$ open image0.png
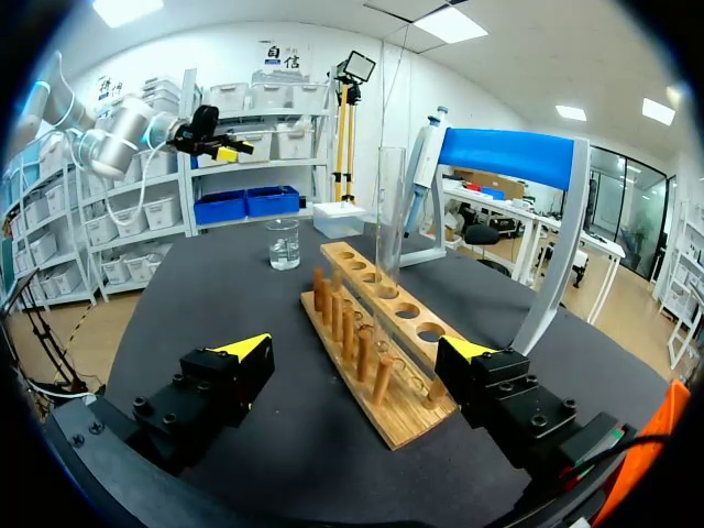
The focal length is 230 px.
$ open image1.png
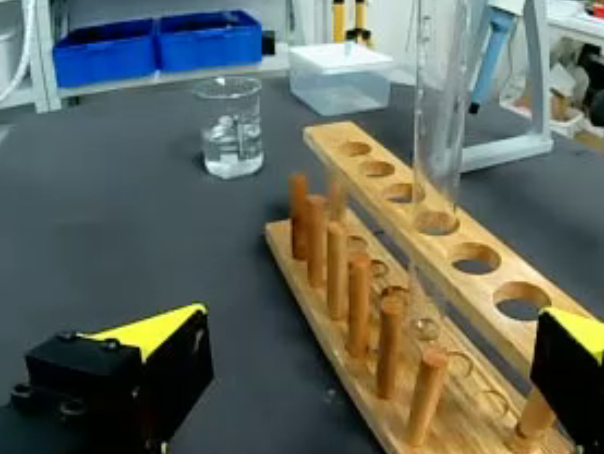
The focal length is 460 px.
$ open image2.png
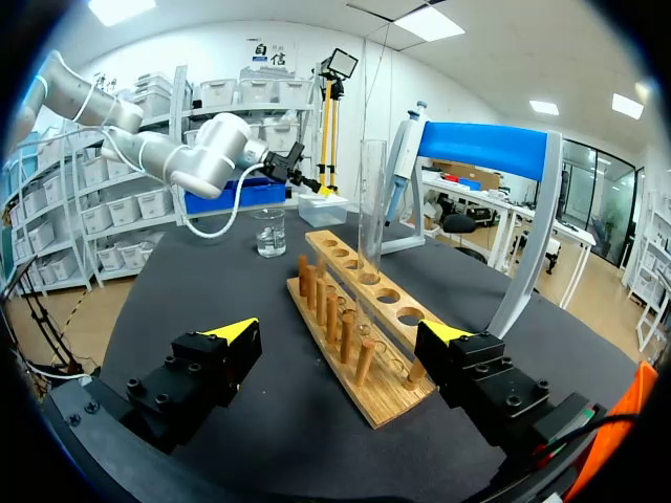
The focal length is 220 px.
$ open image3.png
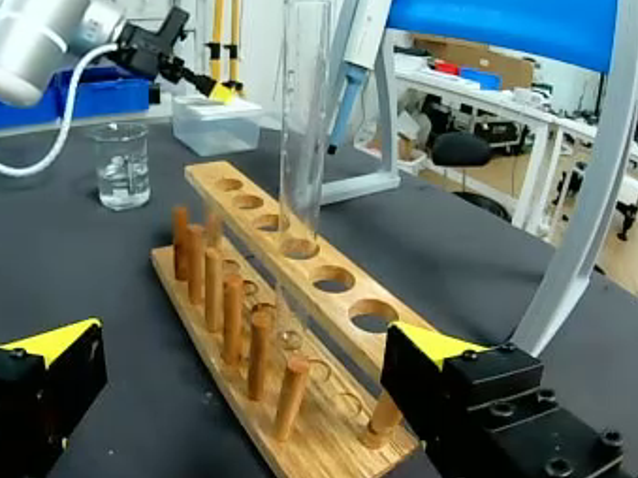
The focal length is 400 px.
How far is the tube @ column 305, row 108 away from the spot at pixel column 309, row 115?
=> 0.4 cm.
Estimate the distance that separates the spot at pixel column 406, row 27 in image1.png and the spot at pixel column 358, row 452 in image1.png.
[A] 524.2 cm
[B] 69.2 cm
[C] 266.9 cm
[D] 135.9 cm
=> C
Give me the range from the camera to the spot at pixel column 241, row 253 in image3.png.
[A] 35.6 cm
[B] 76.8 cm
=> A
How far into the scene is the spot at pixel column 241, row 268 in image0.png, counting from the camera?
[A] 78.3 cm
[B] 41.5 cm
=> B
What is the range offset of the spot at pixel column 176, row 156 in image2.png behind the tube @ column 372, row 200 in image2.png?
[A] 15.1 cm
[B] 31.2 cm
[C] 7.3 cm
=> A
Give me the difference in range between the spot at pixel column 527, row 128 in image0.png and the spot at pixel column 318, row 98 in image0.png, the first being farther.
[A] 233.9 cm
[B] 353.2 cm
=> A
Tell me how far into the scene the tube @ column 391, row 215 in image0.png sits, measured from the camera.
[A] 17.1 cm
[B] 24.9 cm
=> A
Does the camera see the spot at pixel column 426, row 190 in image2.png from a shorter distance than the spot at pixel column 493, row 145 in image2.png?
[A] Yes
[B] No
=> B
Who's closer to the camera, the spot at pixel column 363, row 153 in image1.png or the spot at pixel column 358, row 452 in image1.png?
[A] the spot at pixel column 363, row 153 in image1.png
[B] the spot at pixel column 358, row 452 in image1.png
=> B
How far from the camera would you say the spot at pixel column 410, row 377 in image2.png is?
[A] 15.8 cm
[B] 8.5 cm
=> A
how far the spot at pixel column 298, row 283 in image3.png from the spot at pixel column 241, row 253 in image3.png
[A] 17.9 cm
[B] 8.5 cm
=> A
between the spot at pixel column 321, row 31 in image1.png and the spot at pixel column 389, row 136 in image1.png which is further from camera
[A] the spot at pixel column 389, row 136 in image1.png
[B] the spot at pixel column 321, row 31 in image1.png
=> B
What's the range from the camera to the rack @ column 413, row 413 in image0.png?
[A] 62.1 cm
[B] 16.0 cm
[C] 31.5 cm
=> B
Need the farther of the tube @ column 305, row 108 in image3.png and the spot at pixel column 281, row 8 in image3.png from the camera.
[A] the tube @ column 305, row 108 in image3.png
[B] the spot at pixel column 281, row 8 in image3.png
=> B
